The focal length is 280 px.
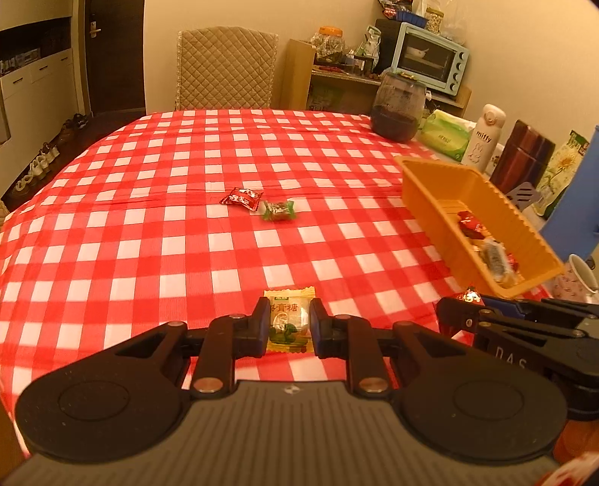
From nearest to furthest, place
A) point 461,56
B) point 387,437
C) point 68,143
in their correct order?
point 387,437 → point 461,56 → point 68,143

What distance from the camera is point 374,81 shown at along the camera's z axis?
1.06 m

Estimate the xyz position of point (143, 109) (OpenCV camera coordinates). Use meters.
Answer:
(-1.649, -1.406, 2.423)

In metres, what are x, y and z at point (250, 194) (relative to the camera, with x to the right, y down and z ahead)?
(-0.065, -0.064, 0.366)

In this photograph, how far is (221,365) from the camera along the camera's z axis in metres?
0.07

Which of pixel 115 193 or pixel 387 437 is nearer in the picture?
pixel 387 437

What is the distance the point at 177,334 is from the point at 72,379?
0.04 meters

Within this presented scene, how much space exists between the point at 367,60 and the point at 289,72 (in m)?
0.38

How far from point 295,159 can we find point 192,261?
0.28 metres

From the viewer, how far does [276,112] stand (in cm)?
65.2

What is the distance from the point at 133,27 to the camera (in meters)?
1.80

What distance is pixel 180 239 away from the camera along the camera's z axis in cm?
30.7

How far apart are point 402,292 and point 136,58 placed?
10.235 feet

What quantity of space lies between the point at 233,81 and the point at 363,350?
125.6 centimetres

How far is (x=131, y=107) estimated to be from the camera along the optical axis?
7.857ft

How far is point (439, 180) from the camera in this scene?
0.45m

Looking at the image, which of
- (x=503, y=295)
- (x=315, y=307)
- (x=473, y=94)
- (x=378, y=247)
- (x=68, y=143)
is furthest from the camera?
(x=68, y=143)

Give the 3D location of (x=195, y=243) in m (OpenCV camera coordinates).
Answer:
(-0.118, 0.000, 0.308)

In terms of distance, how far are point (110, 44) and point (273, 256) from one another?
3.17 m

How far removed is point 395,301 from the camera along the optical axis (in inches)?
11.54

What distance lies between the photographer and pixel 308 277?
0.30 metres

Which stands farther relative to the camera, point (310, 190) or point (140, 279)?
point (310, 190)
